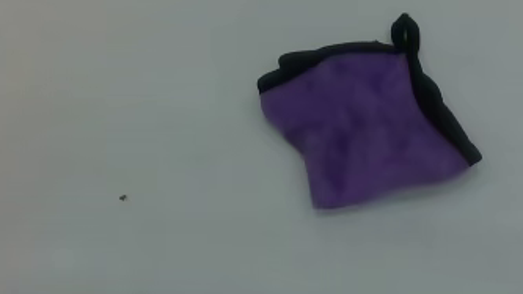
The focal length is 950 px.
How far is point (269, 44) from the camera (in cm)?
65.1
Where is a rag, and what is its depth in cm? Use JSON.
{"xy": [366, 128], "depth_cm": 59.5}
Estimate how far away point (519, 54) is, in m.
0.628
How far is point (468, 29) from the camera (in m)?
0.644
